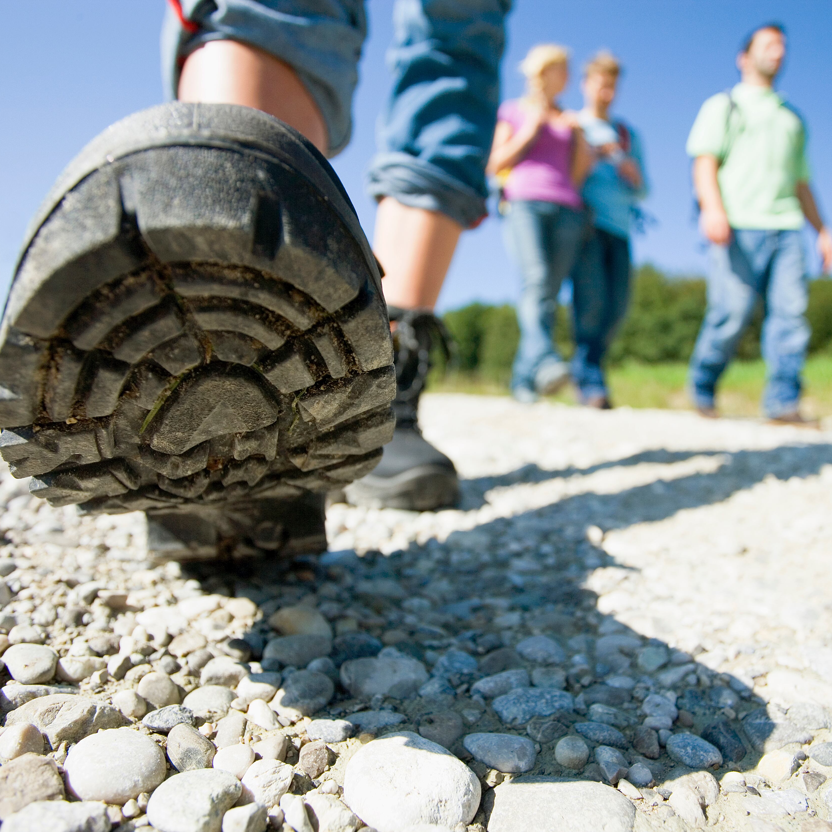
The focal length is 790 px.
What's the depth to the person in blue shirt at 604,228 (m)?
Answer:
3.93 m
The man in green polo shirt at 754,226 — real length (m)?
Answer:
1.71 m
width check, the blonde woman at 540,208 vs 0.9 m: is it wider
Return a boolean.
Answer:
false
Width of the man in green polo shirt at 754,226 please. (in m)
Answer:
0.55 m
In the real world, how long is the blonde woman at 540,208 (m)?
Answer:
1.68 m
